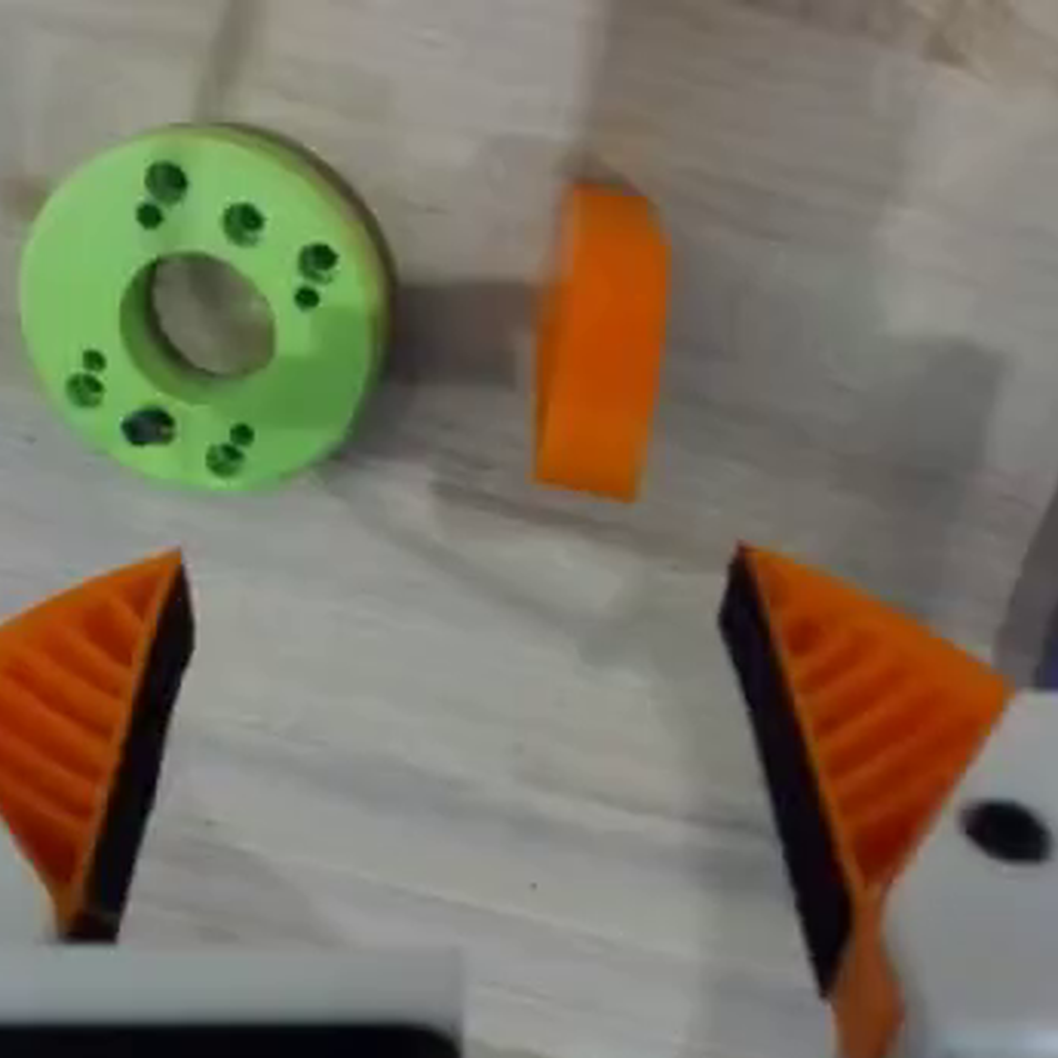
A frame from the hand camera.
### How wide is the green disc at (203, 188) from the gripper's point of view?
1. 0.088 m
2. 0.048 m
1. 0.088 m

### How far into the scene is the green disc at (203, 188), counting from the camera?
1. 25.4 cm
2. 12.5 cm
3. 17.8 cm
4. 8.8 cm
1. 25.4 cm

